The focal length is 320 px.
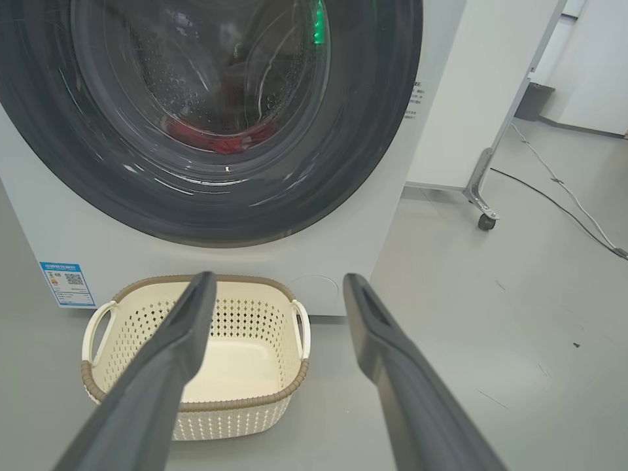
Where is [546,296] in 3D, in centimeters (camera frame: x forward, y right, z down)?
(87.5, 59.2, 15.7)

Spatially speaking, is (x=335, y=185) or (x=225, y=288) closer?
(x=335, y=185)

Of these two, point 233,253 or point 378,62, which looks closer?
point 378,62

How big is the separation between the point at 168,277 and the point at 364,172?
343 mm

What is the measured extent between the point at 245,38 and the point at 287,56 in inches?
2.14

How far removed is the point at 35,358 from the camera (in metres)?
0.48

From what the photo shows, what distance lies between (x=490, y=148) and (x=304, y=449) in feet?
3.45

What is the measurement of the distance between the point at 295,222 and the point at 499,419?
0.48 meters

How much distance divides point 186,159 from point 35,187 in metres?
0.21

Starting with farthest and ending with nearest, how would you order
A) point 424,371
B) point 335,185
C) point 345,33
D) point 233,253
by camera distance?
point 233,253
point 335,185
point 345,33
point 424,371

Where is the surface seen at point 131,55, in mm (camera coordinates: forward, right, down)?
(365, -222, -219)

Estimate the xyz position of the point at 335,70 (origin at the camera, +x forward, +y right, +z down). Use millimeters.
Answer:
(368, 24, -187)

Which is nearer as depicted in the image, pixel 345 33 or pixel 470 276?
pixel 345 33

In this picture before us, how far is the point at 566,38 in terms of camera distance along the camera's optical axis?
7.786ft

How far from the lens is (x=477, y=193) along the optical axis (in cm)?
118.2

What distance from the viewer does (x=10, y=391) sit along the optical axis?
0.44 meters

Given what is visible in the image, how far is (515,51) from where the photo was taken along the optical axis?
3.014 ft

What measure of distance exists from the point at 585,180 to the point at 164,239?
2071 mm

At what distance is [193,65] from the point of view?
0.39 m

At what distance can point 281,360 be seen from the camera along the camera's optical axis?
0.53 m

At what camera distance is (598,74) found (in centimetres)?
247.7

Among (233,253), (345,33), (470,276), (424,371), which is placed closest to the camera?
(424,371)

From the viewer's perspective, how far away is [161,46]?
0.37 meters
